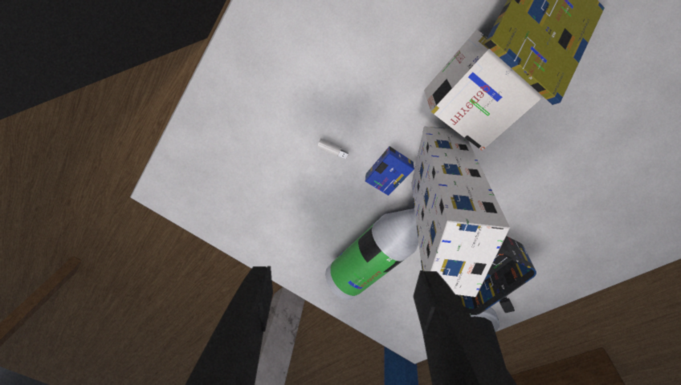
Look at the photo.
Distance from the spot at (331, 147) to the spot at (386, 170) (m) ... 0.08
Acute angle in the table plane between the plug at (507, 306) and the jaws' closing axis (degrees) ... 55
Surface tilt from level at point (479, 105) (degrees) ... 0
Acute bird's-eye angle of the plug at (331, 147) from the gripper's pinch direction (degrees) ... 19
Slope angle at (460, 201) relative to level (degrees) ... 90
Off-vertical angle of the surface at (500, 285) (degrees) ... 0
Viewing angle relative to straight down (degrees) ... 36
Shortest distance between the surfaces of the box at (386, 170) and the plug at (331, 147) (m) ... 0.04
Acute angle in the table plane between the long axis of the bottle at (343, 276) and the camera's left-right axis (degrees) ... 55
